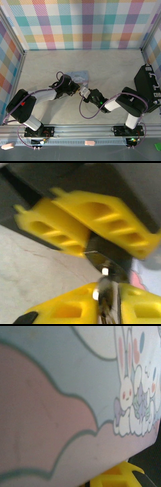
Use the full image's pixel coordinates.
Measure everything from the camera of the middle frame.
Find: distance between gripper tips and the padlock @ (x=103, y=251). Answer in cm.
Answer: 3.1 centimetres.
